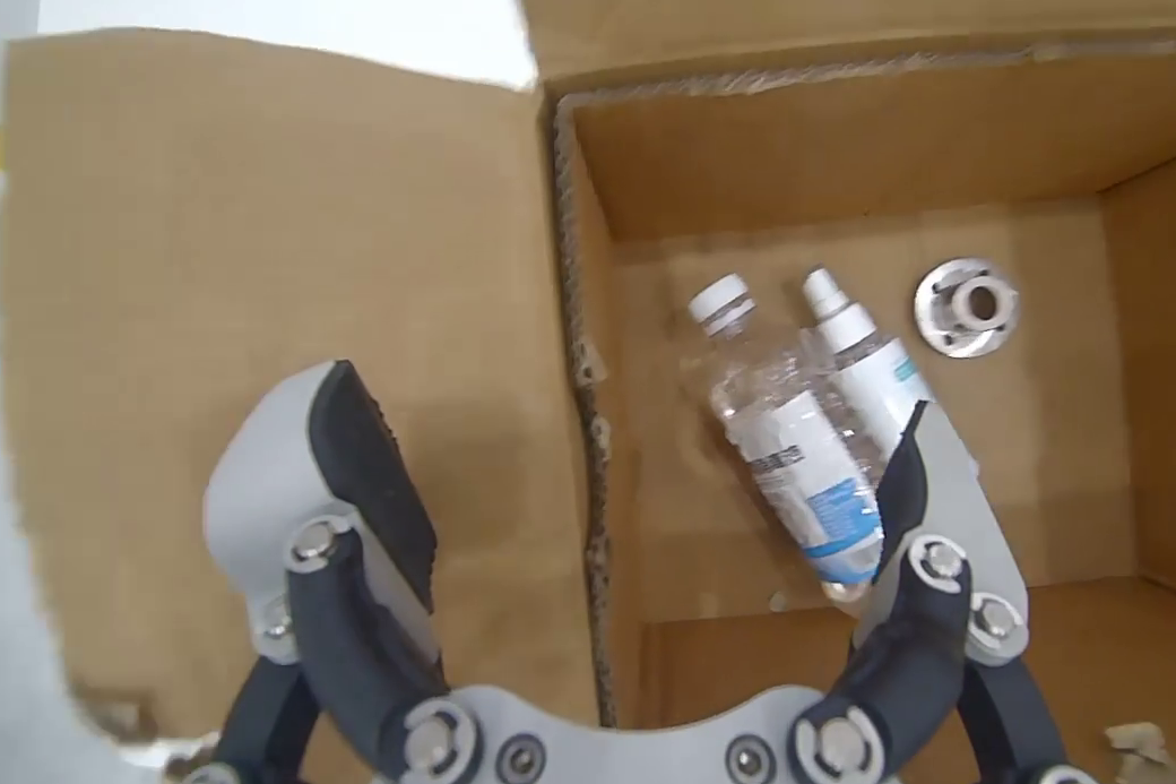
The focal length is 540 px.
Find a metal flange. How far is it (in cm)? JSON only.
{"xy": [963, 307], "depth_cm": 29.5}
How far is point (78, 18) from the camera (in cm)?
34.2
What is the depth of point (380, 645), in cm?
7.1
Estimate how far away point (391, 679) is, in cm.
6.7
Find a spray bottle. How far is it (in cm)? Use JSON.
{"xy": [858, 350], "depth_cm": 28.2}
